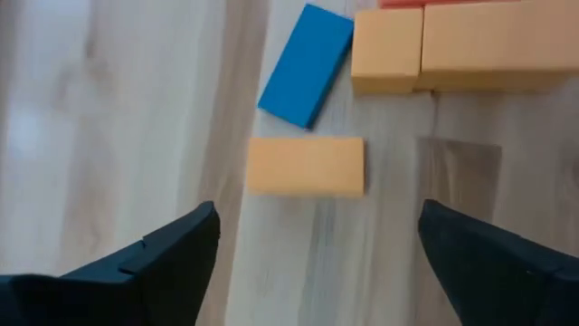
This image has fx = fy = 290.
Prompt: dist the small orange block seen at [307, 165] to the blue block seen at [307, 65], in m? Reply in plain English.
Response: The straight-line distance between the small orange block seen at [307, 165] and the blue block seen at [307, 65] is 0.050 m.

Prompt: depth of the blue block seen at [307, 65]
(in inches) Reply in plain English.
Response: In this image, the depth of the blue block seen at [307, 65] is roughly 5.7 in.

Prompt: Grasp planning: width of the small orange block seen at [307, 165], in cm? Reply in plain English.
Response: The small orange block seen at [307, 165] is roughly 2.9 cm across.

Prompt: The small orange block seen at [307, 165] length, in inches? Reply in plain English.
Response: The estimate for the length of the small orange block seen at [307, 165] is 2.3 in.

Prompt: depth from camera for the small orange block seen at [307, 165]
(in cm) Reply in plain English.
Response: Measured from the camera, the small orange block seen at [307, 165] is 13.7 cm away.

